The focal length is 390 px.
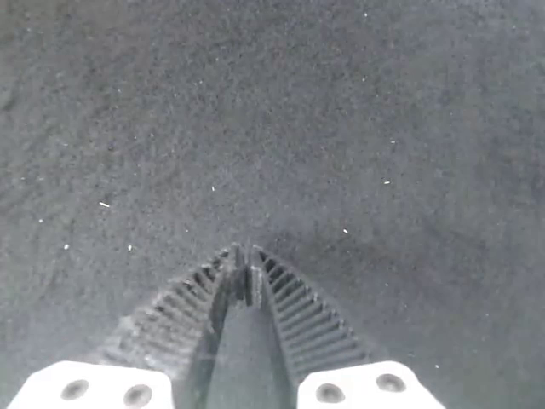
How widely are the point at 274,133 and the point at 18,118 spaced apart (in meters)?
0.096

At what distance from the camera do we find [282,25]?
5.75 inches

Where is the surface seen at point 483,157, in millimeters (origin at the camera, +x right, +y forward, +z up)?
(77, 138, 15)

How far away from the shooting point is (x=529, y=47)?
0.140m

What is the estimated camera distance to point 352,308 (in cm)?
13.7

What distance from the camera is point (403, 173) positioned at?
0.139 metres

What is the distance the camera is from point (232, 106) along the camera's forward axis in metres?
0.143

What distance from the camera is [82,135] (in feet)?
0.476

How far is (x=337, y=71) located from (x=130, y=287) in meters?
0.109

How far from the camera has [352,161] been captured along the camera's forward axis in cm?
14.0

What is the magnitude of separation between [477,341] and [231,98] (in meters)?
0.123

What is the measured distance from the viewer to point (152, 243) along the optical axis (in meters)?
0.141

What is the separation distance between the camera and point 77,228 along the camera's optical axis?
14.3cm

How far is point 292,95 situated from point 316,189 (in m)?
0.036

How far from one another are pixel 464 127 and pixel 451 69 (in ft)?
0.071

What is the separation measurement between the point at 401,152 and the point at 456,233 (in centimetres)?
3.4

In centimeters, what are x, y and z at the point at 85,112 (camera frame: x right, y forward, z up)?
(-6.8, 14.4, 3.2)

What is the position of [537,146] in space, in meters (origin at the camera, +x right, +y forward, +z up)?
(0.096, 0.138, 0.019)
